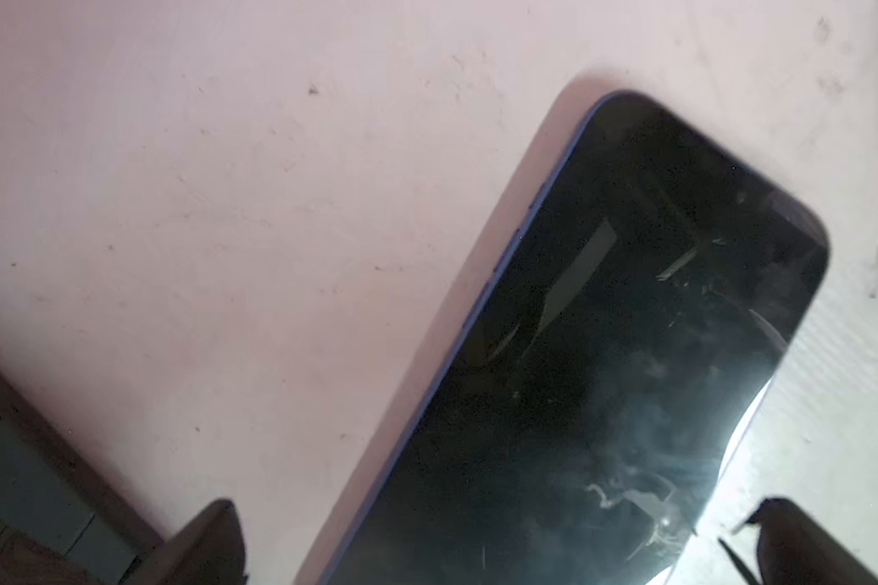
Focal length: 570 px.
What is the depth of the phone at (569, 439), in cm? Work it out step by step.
Actual size ≈ 7.5 cm
Edges: (442, 368), (700, 512)
Apparent size = √((700 − 442)² + (512 − 368)²) = 295 px
Distance = focal length × actual size / apparent size = 570 × 7.5 / 295 = 14.5 cm
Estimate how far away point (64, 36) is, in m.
0.128
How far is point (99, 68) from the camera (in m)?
0.129
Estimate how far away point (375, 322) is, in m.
0.136
